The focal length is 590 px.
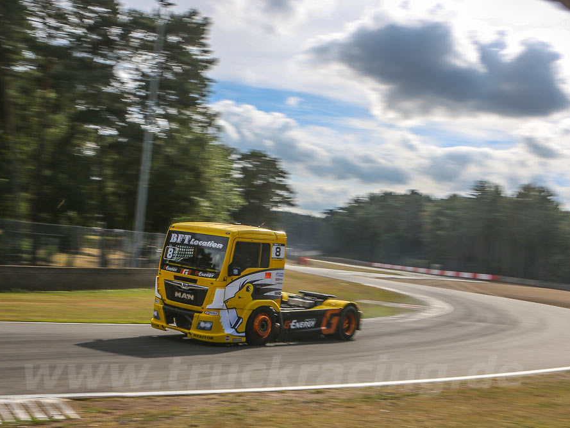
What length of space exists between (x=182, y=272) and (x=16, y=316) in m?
4.93

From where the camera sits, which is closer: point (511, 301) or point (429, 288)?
point (511, 301)

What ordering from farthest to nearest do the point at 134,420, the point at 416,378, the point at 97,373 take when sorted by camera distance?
the point at 416,378 > the point at 97,373 > the point at 134,420

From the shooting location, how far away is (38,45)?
27128 millimetres

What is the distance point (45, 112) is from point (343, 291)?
729 inches

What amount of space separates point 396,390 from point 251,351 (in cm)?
367

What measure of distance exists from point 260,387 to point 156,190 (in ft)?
78.2

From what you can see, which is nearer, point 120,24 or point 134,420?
point 134,420

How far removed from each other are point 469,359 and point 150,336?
23.5ft

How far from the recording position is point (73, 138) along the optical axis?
98.4 ft

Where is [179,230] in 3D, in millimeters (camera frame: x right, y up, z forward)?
(-2337, -356, 13093)

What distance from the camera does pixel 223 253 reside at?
12330 mm

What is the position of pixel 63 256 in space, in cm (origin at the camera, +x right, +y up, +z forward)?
(-823, -157, 2179)

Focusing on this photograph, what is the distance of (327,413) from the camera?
7515 mm

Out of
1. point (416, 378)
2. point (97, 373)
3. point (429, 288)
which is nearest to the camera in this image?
point (97, 373)

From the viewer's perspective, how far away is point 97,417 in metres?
6.56

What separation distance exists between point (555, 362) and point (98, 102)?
23581 millimetres

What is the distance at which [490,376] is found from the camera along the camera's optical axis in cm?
1135

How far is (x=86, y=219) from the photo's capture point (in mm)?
31501

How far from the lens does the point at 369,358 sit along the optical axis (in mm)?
12401

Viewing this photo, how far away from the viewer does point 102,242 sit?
23451 millimetres

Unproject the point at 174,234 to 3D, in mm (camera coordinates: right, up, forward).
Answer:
(-2453, -456, 13099)

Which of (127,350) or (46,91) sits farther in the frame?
(46,91)
